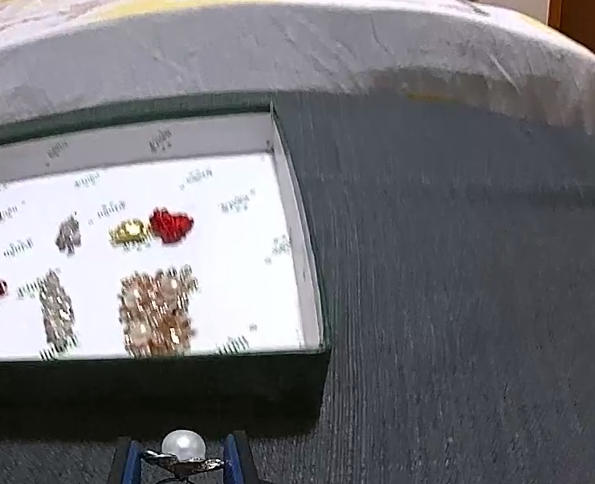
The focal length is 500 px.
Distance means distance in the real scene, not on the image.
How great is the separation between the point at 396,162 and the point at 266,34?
0.766ft

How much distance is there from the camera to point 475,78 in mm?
501

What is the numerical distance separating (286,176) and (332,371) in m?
0.12

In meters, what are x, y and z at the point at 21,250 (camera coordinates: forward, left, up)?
(0.242, 0.150, -0.001)

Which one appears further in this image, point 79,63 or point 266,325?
point 79,63

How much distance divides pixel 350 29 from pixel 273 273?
356 mm

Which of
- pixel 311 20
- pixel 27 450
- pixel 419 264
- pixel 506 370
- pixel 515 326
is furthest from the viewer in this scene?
pixel 311 20

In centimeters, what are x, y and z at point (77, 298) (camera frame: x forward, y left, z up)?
(21.1, 10.1, -2.5)

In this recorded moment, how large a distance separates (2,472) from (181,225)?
14.8 cm

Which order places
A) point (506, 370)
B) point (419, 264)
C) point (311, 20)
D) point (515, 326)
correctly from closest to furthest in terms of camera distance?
point (506, 370), point (515, 326), point (419, 264), point (311, 20)

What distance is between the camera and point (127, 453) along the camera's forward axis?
0.319ft

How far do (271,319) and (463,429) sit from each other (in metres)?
0.09

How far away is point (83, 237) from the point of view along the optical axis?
0.25m

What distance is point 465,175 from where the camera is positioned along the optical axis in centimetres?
32.5

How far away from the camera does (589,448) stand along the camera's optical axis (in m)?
0.15

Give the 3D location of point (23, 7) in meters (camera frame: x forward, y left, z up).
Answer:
(0.939, 0.591, 0.586)

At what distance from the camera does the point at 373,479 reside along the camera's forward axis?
147 mm

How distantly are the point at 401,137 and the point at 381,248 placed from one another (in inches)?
6.51

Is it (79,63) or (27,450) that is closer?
(27,450)

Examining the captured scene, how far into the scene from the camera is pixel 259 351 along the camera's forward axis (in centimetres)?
14.4

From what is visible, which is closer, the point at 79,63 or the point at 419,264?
the point at 419,264

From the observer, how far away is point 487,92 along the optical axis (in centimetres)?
50.6

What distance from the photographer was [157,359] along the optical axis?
0.14m
